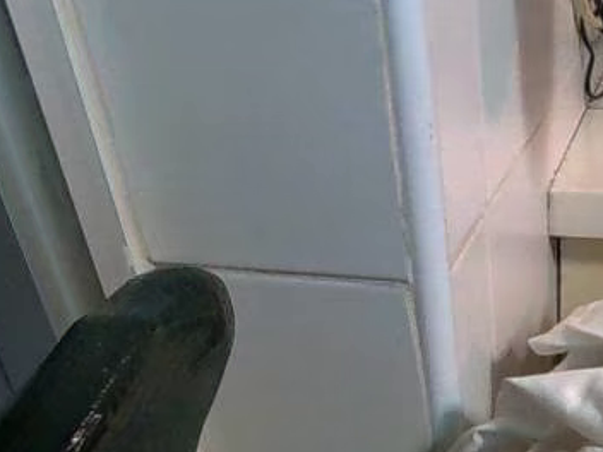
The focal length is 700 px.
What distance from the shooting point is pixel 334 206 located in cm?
25.9

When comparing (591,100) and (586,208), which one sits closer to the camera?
(586,208)

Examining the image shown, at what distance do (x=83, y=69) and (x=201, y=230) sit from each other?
77mm

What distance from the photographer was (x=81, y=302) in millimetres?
334

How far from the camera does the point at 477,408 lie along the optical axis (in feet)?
1.032

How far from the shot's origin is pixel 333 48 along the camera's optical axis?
23.3cm

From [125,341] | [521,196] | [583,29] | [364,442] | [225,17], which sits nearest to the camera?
[125,341]

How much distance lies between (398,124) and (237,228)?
0.079 meters

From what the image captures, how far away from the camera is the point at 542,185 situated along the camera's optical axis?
448 millimetres

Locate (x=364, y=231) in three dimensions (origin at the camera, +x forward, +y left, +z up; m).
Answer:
(0.259, -0.024, -0.003)

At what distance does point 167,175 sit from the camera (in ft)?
0.946

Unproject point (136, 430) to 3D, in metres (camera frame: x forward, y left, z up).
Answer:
(0.071, 0.016, -0.020)

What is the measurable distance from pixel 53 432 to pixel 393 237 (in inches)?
7.88

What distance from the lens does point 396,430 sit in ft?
0.981

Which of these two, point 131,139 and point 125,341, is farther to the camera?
point 131,139

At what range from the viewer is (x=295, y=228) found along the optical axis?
271mm

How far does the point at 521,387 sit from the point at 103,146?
19.1 centimetres

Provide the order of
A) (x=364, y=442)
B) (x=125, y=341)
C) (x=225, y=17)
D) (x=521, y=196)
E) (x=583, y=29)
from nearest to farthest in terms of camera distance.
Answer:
(x=125, y=341), (x=225, y=17), (x=364, y=442), (x=521, y=196), (x=583, y=29)

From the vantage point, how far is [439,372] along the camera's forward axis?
0.288 meters

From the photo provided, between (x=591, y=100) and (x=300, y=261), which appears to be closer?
(x=300, y=261)

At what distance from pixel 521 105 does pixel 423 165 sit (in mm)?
165

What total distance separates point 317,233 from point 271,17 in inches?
3.18

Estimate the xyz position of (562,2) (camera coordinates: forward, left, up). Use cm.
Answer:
(49.3, -19.3, 16.6)
